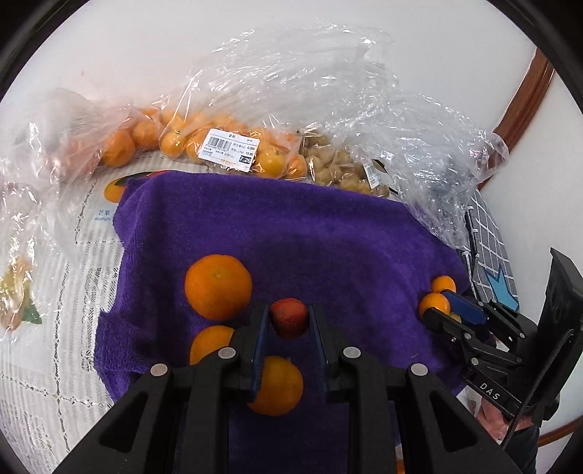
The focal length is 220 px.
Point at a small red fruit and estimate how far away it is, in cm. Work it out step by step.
Pixel: (289, 317)
Endpoints: (287, 298), (292, 339)
Span in the image = sqrt((292 - 287)^2 + (339 - 298)^2) = 41 px
Physical span ≈ 2.2 cm
Depth = focal length * physical span / span in the image = 220 * 2.2 / 41 = 11.8 cm
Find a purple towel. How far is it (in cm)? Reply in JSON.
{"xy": [291, 233], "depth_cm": 19.5}
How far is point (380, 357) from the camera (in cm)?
15.5
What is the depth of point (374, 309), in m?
0.18
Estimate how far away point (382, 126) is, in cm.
23.1
